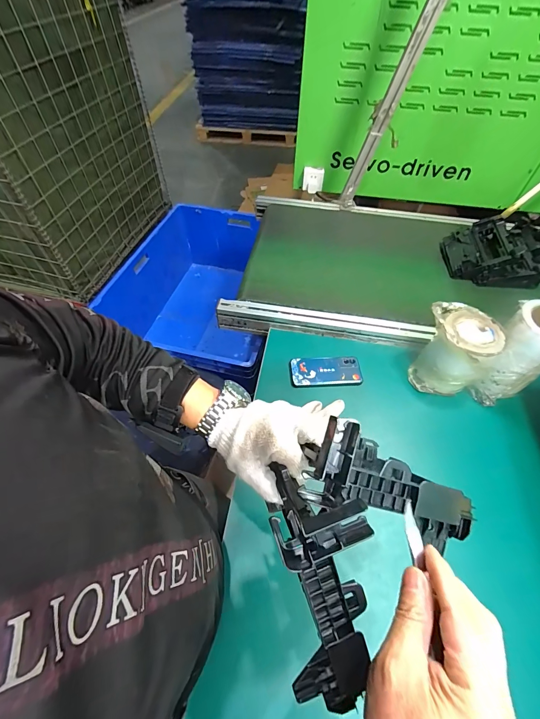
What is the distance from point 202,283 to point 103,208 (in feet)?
2.33

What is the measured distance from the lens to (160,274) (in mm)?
1389

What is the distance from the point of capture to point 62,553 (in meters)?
0.17

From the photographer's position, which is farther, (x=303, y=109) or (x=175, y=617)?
(x=303, y=109)

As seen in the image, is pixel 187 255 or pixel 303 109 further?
pixel 187 255

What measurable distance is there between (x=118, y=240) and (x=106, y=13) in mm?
1019

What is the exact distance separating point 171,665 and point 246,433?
19.2cm

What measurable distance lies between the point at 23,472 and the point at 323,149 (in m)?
1.52

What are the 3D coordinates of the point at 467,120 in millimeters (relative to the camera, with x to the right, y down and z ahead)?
(754, -917, 1181)

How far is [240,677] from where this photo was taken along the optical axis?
45.0 cm

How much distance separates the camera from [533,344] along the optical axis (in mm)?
598

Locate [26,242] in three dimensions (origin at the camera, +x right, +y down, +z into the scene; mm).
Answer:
(-1146, -555, 1474)

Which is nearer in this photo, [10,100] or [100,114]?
[10,100]

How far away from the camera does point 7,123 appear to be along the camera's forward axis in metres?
1.19

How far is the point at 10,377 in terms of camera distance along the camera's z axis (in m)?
0.18

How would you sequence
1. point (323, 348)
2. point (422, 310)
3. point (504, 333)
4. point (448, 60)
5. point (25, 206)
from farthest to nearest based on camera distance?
1. point (25, 206)
2. point (448, 60)
3. point (422, 310)
4. point (323, 348)
5. point (504, 333)

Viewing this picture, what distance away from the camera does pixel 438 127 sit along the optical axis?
119.6cm

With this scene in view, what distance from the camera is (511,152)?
3.986 ft

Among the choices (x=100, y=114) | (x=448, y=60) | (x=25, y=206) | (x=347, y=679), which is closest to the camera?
(x=347, y=679)

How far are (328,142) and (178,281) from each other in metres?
0.89

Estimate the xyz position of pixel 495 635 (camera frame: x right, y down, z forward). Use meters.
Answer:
(0.151, 0.185, 0.216)

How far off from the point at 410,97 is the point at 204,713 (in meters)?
1.71

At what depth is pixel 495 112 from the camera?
114.6 cm
